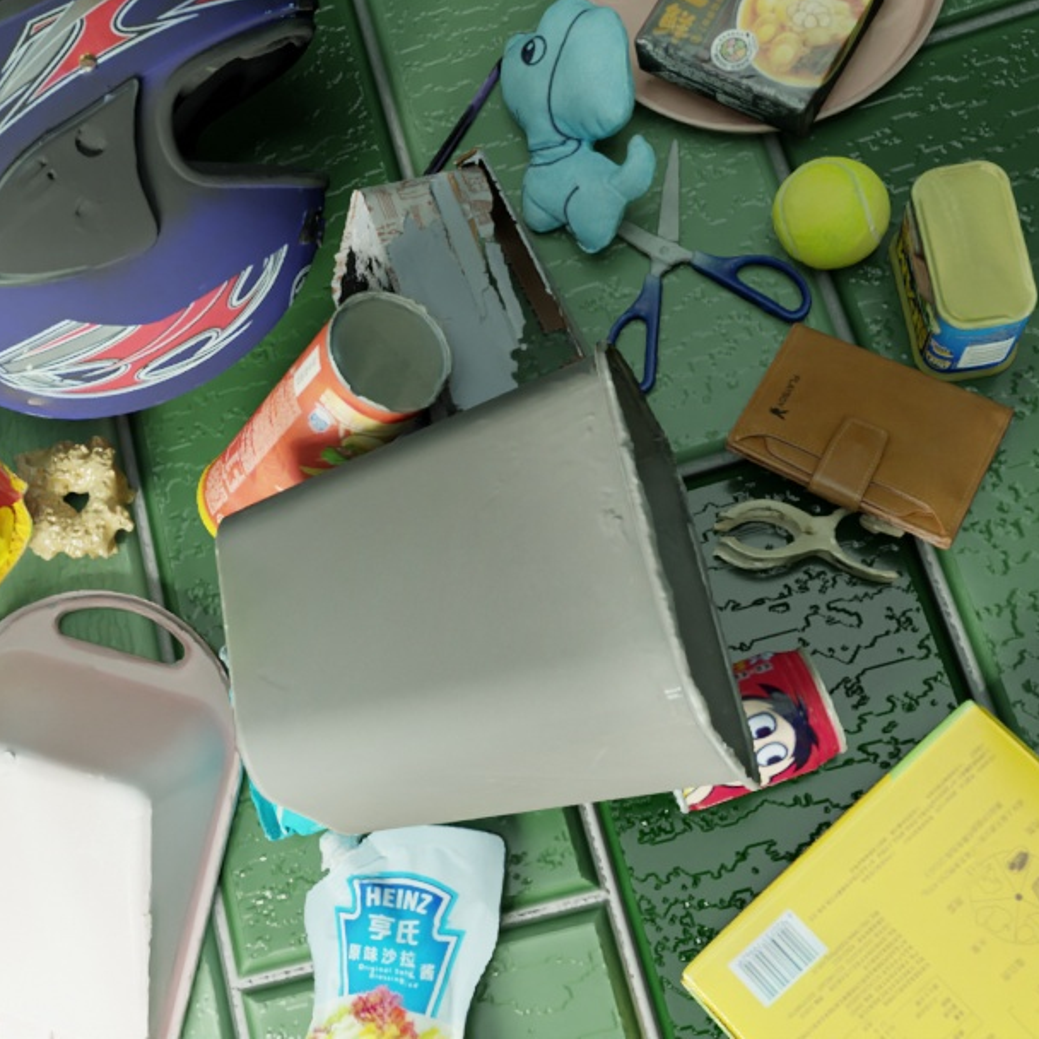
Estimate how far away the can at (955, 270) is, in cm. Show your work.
Edge pixels: (938, 166), (987, 376)
True size across the line of sight ≈ 12.1 cm
Size in pixels = sqrt((987 - 938)^2 + (376 - 166)^2) = 216 px
Focal length ≈ 1570 px
Distance from the camera = focal length * true size / size in pixels = 1570 * 12.1 / 216 = 87.9 cm
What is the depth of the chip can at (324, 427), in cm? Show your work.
Edge pixels: (407, 298), (213, 536)
True size across the line of sight ≈ 17.1 cm
Size in pixels = sqrt((407 - 213)^2 + (536 - 298)^2) = 307 px
Distance from the camera = focal length * true size / size in pixels = 1570 * 17.1 / 307 = 87.4 cm
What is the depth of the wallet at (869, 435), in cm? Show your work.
Edge pixels: (754, 390), (982, 482)
True size across the line of sight ≈ 13.8 cm
Size in pixels = sqrt((982 - 754)^2 + (482 - 390)^2) = 246 px
Distance from the camera = focal length * true size / size in pixels = 1570 * 13.8 / 246 = 88.1 cm
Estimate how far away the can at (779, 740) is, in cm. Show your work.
Edge pixels: (675, 792), (844, 735)
True size across the line of sight ≈ 9.6 cm
Size in pixels = sqrt((844 - 675)^2 + (792 - 735)^2) = 178 px
Distance from the camera = focal length * true size / size in pixels = 1570 * 9.6 / 178 = 84.7 cm
